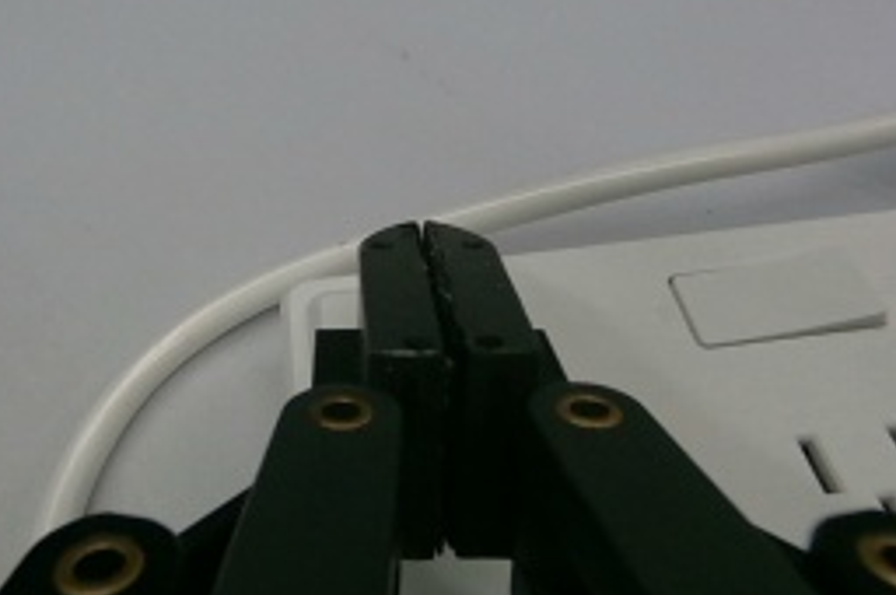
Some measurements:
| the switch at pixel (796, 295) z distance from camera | 12 centimetres |
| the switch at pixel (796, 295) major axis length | 3 centimetres |
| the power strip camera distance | 11 centimetres |
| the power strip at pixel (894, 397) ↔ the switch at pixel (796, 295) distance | 2 centimetres |
